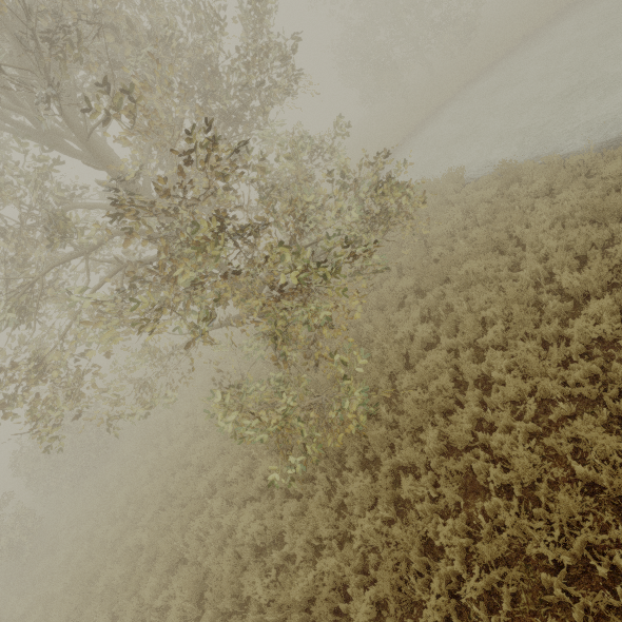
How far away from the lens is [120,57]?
9.59 m

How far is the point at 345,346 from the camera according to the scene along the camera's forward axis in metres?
6.34

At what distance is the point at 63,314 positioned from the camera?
25.3 ft

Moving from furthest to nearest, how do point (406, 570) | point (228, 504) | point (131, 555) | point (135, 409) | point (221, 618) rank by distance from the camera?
point (131, 555), point (228, 504), point (135, 409), point (221, 618), point (406, 570)

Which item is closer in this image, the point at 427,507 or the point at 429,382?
the point at 427,507

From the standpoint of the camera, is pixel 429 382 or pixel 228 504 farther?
pixel 228 504

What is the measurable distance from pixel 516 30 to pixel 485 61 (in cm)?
343

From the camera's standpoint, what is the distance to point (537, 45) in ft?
64.3

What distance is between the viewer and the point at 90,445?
16645 millimetres

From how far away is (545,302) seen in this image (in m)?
7.12

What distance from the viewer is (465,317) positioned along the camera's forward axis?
7902mm

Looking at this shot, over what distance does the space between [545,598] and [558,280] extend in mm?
5504

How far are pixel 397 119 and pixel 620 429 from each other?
93.8 ft

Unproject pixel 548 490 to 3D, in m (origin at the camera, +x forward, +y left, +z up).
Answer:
(5.04, -3.61, -2.73)

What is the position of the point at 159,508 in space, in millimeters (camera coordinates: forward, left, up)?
(10931, 4804, -6301)

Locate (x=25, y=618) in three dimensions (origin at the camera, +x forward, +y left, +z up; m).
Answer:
(11.11, 9.10, -9.83)

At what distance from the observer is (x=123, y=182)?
7532 mm

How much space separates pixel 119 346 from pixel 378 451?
27.6 m

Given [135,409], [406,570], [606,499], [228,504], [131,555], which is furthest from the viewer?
[131,555]

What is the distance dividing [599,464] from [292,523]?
5.57 m

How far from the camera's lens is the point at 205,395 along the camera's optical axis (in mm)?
14484

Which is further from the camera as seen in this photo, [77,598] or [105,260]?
[77,598]
